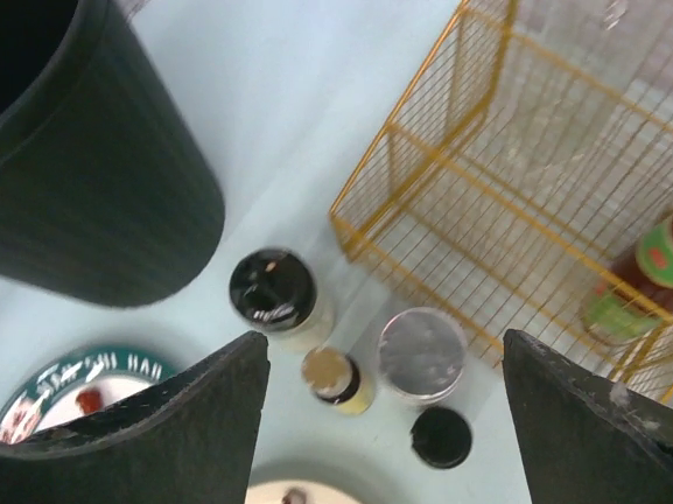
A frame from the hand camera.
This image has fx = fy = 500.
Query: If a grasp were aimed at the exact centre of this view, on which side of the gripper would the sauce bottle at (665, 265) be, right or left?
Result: right
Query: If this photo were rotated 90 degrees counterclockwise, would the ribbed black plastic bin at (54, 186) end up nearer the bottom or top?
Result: bottom
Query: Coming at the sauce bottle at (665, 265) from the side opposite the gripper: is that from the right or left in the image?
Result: right
